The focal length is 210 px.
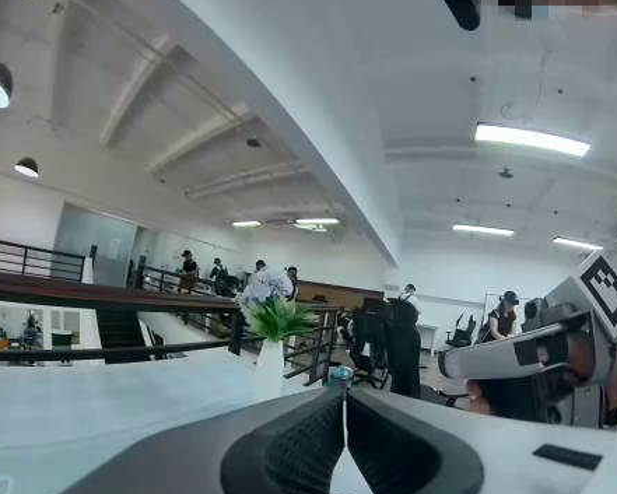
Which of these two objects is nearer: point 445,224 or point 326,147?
point 326,147

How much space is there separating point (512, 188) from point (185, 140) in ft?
20.294

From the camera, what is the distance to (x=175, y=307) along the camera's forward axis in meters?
0.825

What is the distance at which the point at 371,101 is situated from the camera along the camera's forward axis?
2.521 m

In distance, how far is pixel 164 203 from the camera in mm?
5267

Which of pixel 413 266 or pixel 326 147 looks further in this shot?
pixel 413 266

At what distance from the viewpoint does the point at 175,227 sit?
5.564 metres

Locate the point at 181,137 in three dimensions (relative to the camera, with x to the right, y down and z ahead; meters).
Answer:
(-2.556, -2.217, 3.908)

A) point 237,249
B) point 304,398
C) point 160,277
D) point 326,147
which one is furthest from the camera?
point 237,249

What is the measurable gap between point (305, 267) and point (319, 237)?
0.941 meters

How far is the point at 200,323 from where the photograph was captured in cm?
366.1

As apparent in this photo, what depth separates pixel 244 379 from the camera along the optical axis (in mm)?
651

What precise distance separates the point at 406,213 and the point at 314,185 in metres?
2.201

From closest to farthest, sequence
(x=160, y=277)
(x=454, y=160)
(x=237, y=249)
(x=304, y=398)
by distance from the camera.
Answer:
(x=304, y=398)
(x=454, y=160)
(x=160, y=277)
(x=237, y=249)

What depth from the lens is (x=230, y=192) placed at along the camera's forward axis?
559.3 cm

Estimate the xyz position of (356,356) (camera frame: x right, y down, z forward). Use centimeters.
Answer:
(53.5, 127.8, 221.6)

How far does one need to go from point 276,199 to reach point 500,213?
5325mm

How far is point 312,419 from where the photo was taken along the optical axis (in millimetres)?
70

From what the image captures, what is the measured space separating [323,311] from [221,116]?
11.464 feet

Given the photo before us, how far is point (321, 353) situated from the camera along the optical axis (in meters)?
2.084

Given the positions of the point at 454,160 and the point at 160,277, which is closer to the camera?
the point at 454,160

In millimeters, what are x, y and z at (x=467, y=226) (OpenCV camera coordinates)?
(3081, -526, 3476)

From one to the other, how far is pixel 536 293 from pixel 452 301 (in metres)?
2.292
